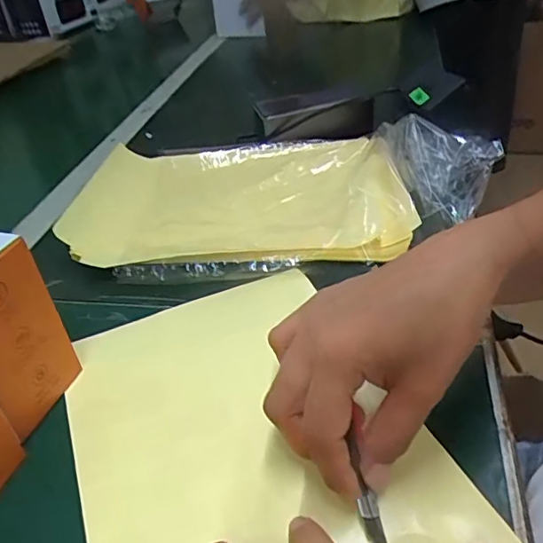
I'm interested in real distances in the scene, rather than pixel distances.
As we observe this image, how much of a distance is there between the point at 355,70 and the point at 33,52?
0.625 metres

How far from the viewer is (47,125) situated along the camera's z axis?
102.8cm

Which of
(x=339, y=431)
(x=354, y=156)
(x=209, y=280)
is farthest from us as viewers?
(x=354, y=156)

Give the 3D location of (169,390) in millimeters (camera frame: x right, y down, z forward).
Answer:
(-67, 78, 347)

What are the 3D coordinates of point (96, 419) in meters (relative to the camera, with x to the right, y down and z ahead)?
(-0.111, 0.093, 0.335)

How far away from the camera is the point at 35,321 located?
1.039 feet

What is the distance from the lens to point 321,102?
0.580 meters

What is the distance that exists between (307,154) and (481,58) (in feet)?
2.028

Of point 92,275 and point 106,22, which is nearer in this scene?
point 92,275

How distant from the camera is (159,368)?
35.9 cm

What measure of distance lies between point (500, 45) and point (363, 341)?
3.204ft

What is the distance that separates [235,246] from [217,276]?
35mm

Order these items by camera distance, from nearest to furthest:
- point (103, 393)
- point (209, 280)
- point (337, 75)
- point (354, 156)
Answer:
point (103, 393)
point (209, 280)
point (354, 156)
point (337, 75)

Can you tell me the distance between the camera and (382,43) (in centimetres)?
106.4

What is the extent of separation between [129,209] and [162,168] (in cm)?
9.1

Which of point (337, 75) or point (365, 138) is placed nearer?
point (365, 138)

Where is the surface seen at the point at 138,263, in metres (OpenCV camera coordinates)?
(-0.108, -0.007, 0.433)

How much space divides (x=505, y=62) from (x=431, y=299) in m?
0.961

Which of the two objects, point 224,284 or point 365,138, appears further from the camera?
point 365,138

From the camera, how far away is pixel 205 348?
0.374m

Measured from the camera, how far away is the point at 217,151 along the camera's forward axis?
0.574 metres

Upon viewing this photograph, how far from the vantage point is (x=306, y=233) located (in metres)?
0.439

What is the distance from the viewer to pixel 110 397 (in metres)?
0.350
